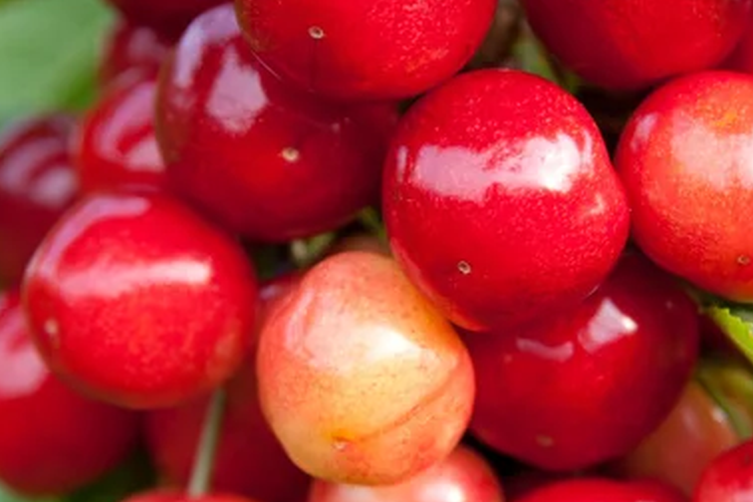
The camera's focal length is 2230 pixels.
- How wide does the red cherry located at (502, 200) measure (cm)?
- 2.2 centimeters
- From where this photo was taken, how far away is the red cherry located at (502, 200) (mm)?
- 194 millimeters
